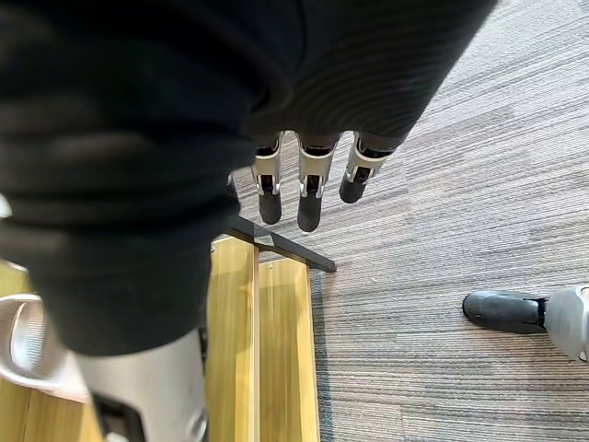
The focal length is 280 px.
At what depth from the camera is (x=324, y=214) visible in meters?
0.71

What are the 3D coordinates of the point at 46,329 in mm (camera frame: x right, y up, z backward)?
(-245, -102, -283)

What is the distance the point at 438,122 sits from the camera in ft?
2.02

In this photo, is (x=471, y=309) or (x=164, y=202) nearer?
(x=164, y=202)

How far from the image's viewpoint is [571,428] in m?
0.39

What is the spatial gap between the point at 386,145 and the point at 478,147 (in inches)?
23.42

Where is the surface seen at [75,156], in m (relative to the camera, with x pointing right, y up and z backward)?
(-0.029, 0.010, -0.038)

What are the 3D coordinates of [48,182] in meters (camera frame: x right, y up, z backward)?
(-0.034, 0.007, -0.040)

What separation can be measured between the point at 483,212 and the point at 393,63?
23.20 inches

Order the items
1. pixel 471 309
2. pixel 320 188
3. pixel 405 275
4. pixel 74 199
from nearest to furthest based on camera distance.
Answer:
pixel 74 199, pixel 320 188, pixel 471 309, pixel 405 275

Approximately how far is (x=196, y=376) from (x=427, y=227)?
0.60 meters

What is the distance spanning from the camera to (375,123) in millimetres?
73

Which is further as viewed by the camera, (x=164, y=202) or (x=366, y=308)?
(x=366, y=308)

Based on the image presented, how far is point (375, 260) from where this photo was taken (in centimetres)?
60.9

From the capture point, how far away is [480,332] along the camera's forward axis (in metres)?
0.48

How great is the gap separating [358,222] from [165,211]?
2.090 ft

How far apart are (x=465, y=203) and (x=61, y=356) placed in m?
0.66

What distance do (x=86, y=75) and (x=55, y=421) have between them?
0.42 meters

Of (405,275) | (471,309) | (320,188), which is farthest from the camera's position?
(405,275)

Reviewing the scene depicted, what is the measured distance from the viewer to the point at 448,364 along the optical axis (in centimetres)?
49.6

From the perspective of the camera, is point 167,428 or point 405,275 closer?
point 167,428

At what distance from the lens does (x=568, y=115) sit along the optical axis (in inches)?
19.50

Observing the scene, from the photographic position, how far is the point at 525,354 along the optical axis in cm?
44.5
